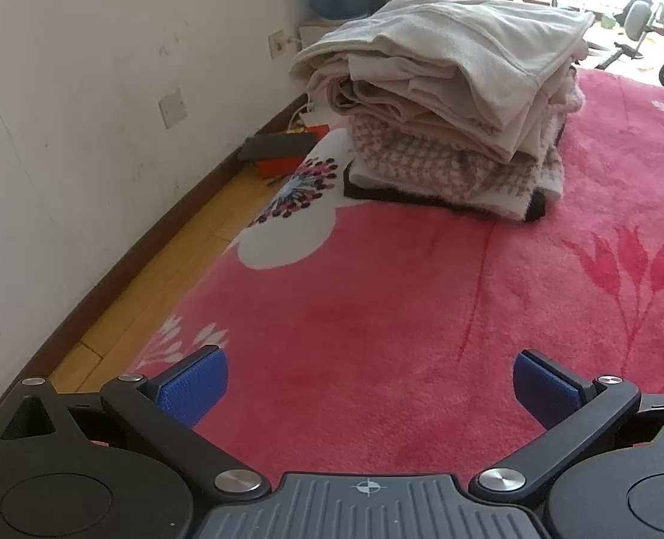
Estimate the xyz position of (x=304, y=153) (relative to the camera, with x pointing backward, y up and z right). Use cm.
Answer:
(-133.1, 35.8, -8.9)

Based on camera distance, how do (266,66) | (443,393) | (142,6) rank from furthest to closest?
1. (266,66)
2. (142,6)
3. (443,393)

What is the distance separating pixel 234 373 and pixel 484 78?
0.974 ft

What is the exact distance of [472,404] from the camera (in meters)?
0.280

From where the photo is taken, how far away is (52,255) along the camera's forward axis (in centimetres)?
91.3

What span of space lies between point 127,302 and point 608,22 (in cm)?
291.5

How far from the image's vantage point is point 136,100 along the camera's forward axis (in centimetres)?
100.5

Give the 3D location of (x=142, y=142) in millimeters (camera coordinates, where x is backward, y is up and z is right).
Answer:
(-1066, 330, -515)

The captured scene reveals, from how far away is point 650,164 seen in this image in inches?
17.39

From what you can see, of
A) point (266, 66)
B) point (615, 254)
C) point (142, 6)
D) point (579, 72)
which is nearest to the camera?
point (615, 254)

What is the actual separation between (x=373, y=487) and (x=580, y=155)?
0.533m

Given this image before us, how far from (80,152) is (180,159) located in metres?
0.349

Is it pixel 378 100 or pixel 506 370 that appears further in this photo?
pixel 378 100

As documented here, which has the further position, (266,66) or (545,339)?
(266,66)

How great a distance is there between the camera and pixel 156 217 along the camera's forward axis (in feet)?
3.920

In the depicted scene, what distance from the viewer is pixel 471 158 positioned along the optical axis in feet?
1.261

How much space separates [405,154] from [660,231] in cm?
28.5

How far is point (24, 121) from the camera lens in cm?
74.5

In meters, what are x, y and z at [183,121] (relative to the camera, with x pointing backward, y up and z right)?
(-1.169, 0.420, -0.436)

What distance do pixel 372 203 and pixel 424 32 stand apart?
0.595ft

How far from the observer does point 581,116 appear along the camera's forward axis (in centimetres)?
52.3

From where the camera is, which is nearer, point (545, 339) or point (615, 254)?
point (545, 339)

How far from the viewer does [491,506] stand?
0.053 metres
